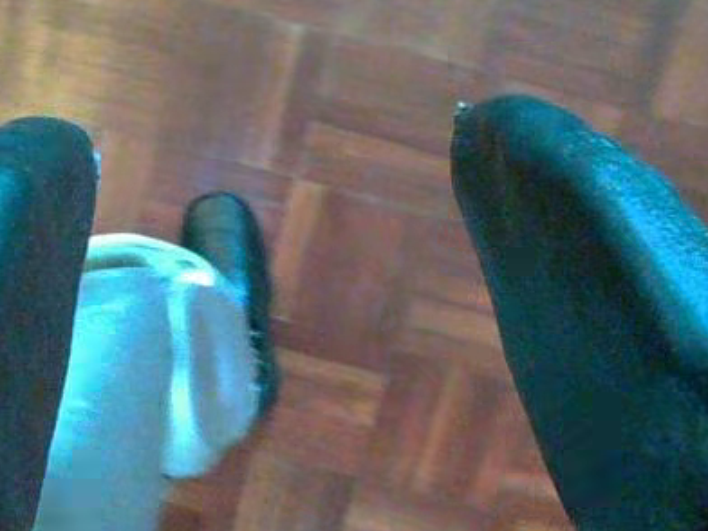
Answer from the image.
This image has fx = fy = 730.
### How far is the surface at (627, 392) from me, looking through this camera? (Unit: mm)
68 mm.

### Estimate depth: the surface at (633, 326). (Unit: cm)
About 6.6 cm.

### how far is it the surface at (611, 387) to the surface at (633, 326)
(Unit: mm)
Roughly 7 mm.

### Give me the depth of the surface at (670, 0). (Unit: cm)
Looks like 64.9 cm.

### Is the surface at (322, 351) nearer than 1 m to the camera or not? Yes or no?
yes

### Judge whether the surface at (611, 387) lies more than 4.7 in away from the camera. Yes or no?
no

